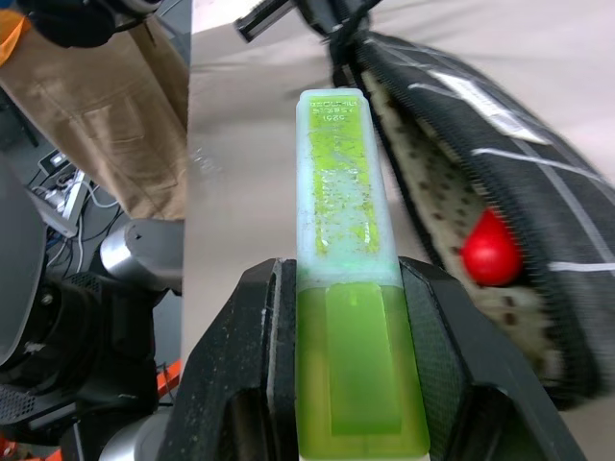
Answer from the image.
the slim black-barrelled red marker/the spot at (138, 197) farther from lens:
Not found
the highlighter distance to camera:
0.09 m
